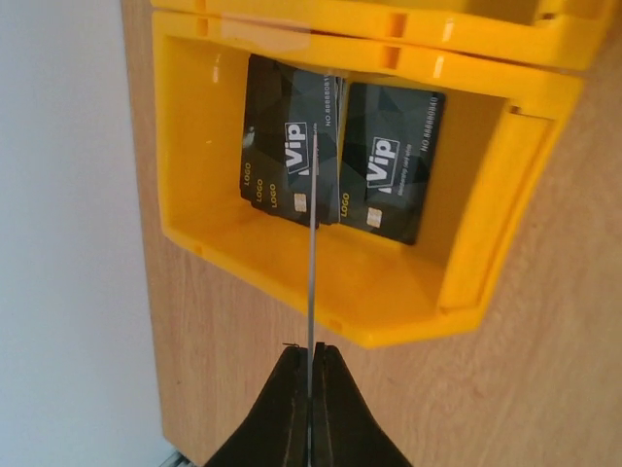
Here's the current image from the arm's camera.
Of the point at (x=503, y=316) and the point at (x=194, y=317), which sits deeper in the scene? the point at (x=194, y=317)
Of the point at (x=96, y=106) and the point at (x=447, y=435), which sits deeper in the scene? the point at (x=96, y=106)
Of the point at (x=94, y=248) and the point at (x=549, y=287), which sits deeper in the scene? the point at (x=94, y=248)
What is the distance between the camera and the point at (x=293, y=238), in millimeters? approx. 225 mm
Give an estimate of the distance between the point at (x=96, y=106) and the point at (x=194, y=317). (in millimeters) approx. 208 mm
